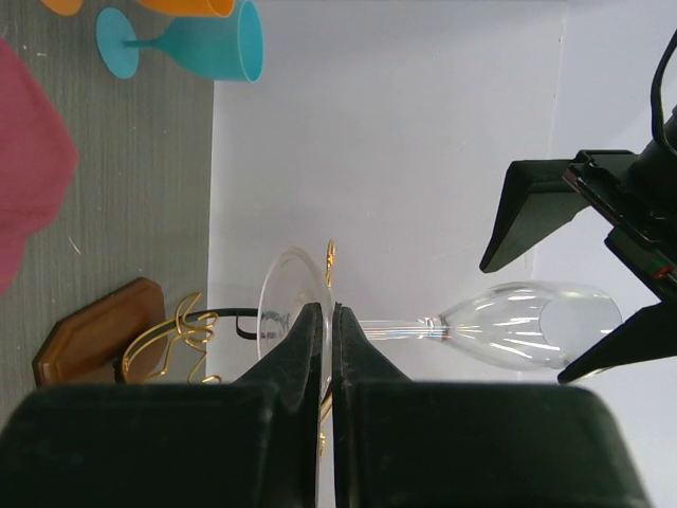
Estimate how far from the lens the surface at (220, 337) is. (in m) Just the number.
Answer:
0.814
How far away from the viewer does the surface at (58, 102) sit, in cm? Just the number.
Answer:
40.7
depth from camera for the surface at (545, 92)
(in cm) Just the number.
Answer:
68.7
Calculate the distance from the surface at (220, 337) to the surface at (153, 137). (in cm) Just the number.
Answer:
40.5
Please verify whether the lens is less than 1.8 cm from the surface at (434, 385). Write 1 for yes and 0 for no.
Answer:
0
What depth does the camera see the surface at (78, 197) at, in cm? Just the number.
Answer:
44.2
